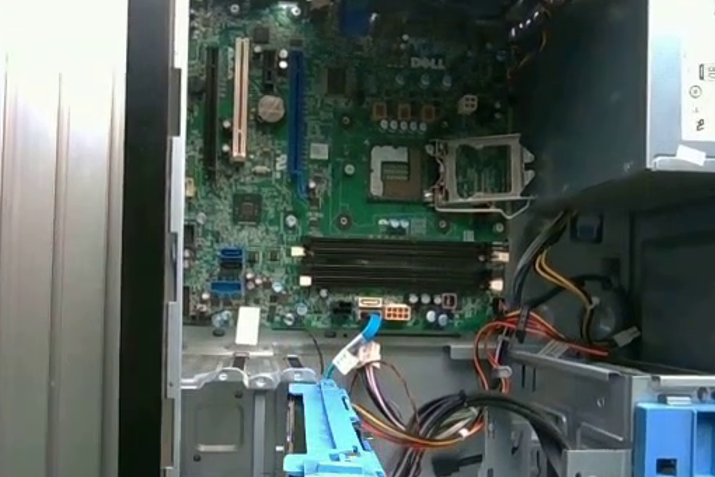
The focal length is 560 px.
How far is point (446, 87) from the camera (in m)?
0.418
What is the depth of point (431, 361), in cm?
43.4
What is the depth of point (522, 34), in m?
0.410
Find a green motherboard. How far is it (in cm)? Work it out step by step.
Location: (317, 121)
Endpoints: (343, 329), (350, 32)
Apparent size = √((350 − 343)² + (329 − 32)²) = 297 px
Physical size ≈ 22.3 cm
Depth = focal length × physical size ÷ apparent size = 560 × 22.3 ÷ 297 = 42.0 cm
